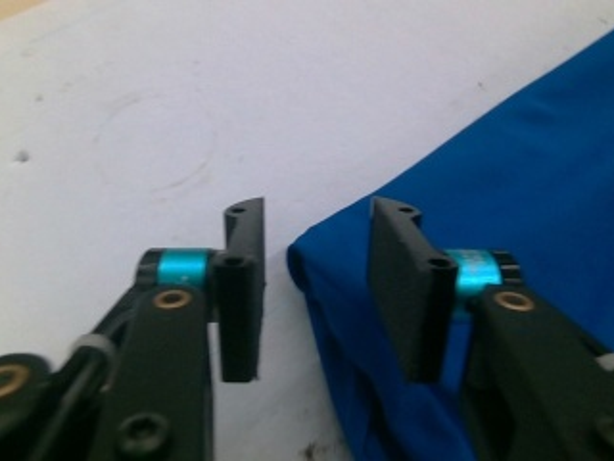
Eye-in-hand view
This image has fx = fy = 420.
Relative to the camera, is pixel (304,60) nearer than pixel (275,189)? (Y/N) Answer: N
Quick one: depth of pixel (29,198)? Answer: around 154 millimeters
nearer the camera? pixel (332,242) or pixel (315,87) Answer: pixel (332,242)
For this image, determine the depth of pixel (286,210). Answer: around 153 millimeters
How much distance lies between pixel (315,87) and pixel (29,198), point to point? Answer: around 125 millimeters
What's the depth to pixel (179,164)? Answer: around 163 millimeters
